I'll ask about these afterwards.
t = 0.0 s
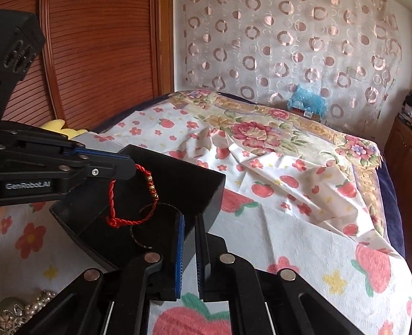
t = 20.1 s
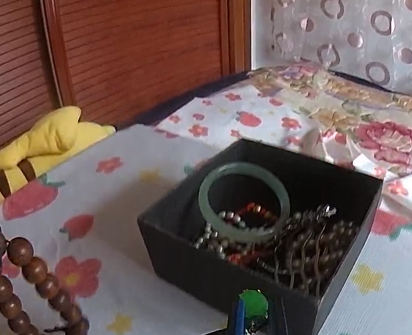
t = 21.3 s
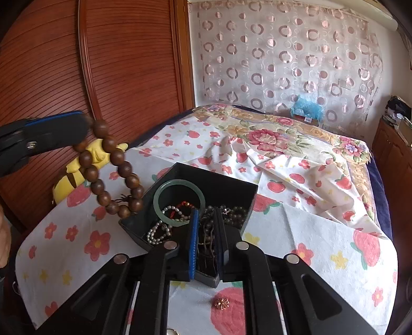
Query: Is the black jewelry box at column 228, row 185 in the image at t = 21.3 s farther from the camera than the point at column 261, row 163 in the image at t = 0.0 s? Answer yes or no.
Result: No
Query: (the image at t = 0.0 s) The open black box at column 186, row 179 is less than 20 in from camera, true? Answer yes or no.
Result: Yes
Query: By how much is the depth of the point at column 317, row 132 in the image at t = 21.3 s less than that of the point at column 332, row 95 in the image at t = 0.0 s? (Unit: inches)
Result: 20.0
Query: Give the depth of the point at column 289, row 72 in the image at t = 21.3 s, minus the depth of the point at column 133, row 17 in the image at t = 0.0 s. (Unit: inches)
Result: 23.7
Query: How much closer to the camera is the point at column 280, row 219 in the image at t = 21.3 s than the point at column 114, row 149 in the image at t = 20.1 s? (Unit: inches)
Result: 8.5
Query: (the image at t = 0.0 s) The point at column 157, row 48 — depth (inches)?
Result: 41.7
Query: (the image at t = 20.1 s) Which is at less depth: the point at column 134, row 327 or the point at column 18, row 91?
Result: point at column 134, row 327
